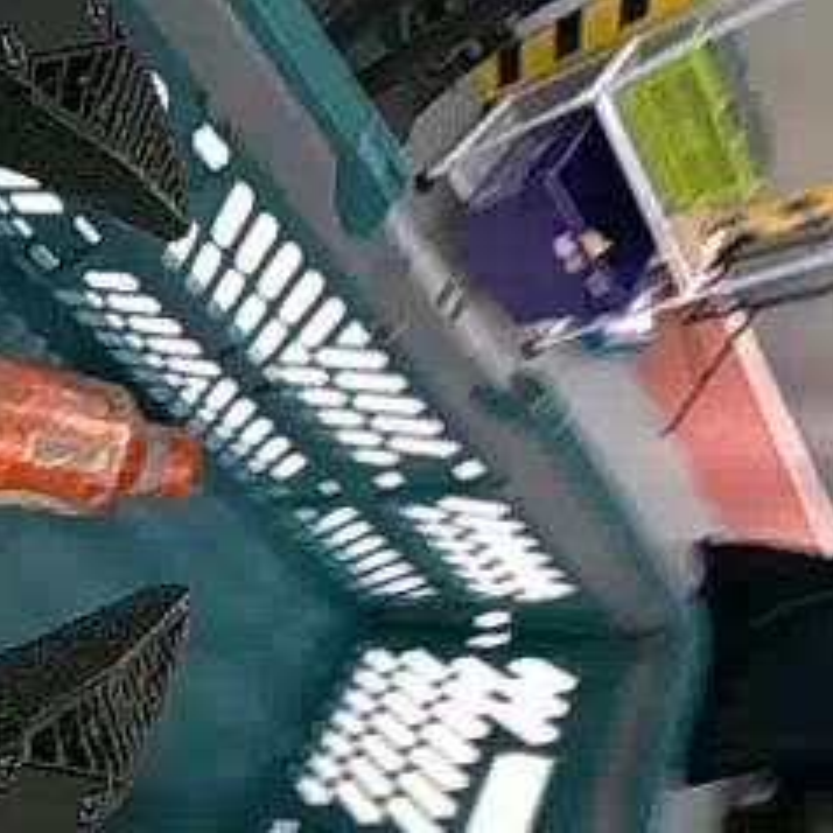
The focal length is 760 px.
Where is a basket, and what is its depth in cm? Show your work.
Location: (677, 103)
Edge pixels: (662, 68), (717, 200)
Size in the image = √((717 - 662)² + (200 - 68)²) = 143 px
True size ≈ 30.7 cm
Depth = focal length × true size / size in the image = 760 × 30.7 / 143 = 163.2 cm
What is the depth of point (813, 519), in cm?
374.2
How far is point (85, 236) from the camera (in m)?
0.33
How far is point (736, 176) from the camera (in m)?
1.63
